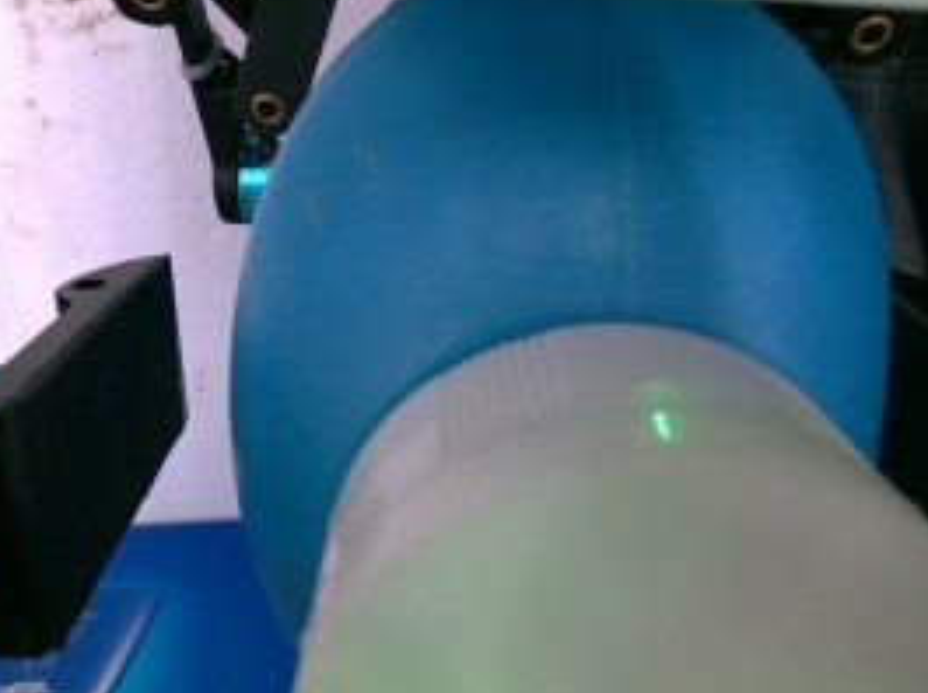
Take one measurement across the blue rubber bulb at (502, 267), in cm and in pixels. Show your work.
Actual span ≈ 6.6 cm
Edge pixels: (235, 348), (862, 158)
Span in pixels = sqrt((862 - 235)^2 + (348 - 158)^2) = 655 px
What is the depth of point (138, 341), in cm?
9.4
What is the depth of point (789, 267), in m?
0.070
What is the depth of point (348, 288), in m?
0.072
